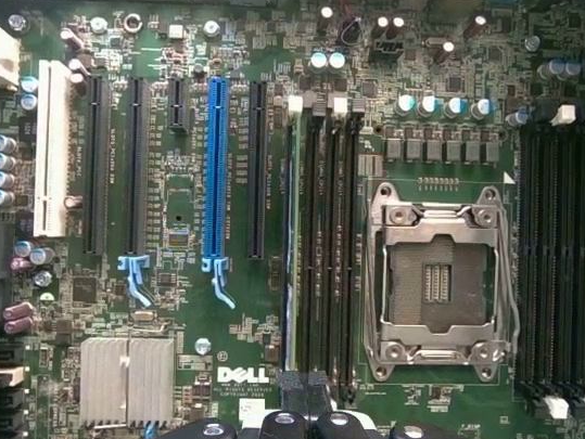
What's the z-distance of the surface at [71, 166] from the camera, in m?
Approx. 0.219 metres.

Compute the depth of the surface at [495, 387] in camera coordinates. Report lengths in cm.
Approx. 22.9 centimetres.

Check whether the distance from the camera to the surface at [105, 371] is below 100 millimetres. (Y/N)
N.

